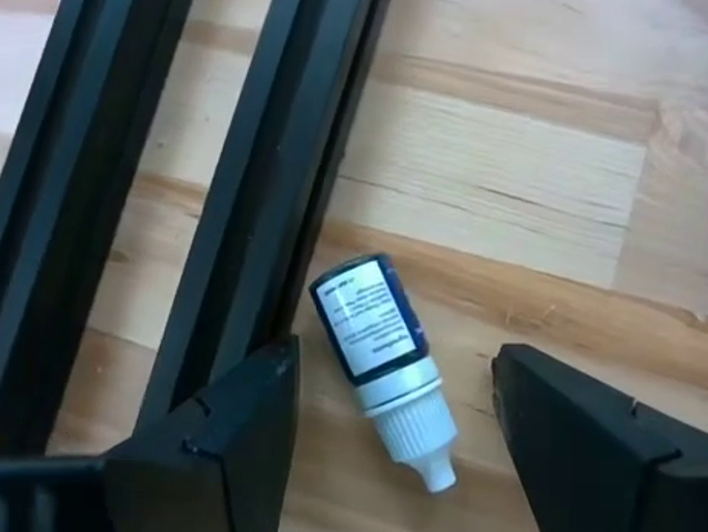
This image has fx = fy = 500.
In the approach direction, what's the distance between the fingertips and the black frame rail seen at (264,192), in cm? 1.3 cm
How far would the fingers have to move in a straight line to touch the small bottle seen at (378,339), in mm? 13 mm
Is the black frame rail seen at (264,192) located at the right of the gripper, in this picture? No
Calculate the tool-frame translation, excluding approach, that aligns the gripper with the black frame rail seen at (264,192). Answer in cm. 3.1 cm left, then 3.4 cm up
